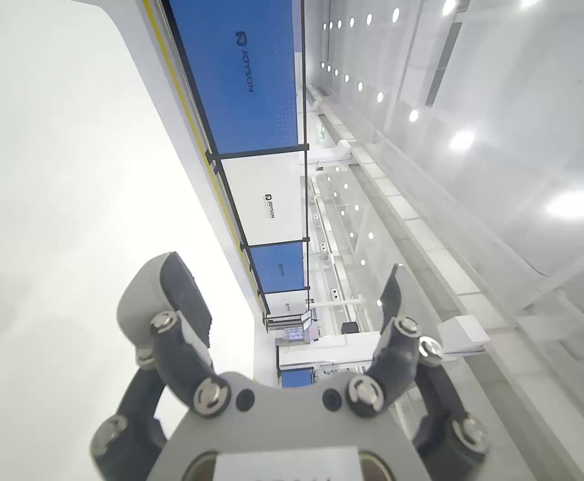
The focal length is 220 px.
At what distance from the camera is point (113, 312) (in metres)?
0.242

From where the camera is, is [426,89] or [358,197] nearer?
[426,89]

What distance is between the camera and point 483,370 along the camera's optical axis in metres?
3.021

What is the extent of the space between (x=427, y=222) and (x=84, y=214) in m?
4.827

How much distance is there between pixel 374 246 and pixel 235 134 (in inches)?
175.68

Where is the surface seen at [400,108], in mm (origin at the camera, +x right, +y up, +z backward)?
(2432, 3142, -4400)

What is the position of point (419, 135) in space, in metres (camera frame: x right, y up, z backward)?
(2.570, 2.313, -3.994)

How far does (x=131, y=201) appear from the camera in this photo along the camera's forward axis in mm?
288

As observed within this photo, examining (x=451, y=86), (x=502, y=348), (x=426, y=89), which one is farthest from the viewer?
(x=426, y=89)

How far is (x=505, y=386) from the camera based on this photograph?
8.902 ft

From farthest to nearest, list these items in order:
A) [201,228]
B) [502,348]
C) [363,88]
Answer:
[363,88]
[502,348]
[201,228]

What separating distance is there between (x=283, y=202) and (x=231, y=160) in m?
0.738

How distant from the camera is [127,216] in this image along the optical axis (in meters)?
0.278

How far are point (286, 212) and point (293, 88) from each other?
1.223m

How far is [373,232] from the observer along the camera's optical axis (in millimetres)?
5376

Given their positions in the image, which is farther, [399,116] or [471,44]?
[399,116]

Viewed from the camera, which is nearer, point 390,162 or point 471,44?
point 471,44

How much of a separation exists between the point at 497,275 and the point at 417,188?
2099 millimetres

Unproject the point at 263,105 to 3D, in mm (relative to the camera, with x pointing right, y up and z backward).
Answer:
(-219, 1390, -1921)

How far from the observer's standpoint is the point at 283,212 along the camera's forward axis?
2.584m

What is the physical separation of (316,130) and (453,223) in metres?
5.695

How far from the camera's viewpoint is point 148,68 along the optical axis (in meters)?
1.333

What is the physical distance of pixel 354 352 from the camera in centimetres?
442.0
